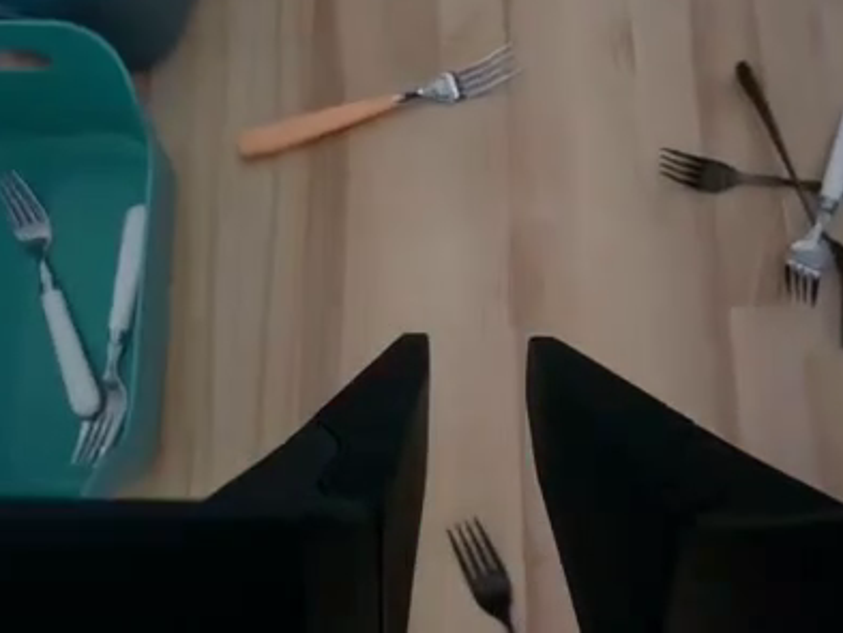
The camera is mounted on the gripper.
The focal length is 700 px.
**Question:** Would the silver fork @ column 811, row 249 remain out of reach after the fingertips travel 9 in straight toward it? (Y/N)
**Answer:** Y.

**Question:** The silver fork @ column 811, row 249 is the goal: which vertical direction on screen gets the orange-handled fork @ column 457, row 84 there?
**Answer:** Down.

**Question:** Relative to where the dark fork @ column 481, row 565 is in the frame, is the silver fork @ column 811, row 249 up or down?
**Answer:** Up.

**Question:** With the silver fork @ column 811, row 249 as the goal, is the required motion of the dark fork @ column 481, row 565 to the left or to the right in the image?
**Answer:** Right.

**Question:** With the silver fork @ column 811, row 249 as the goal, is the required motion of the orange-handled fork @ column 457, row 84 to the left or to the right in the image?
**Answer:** Right.

